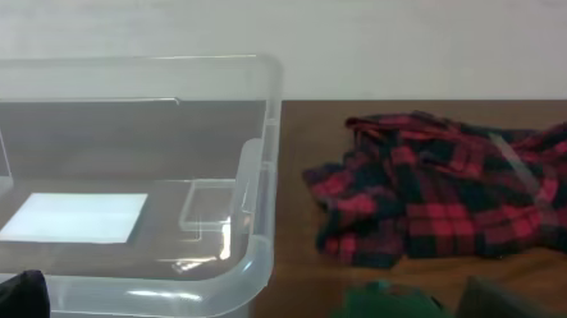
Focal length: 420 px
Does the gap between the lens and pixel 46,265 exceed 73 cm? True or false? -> False
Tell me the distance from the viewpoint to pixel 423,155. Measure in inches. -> 15.4 in
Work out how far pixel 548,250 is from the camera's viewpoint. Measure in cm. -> 34.1 cm
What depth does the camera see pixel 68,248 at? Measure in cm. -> 33.7 cm
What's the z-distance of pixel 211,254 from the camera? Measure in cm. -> 33.5 cm
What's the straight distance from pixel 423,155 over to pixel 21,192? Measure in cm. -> 40.0 cm
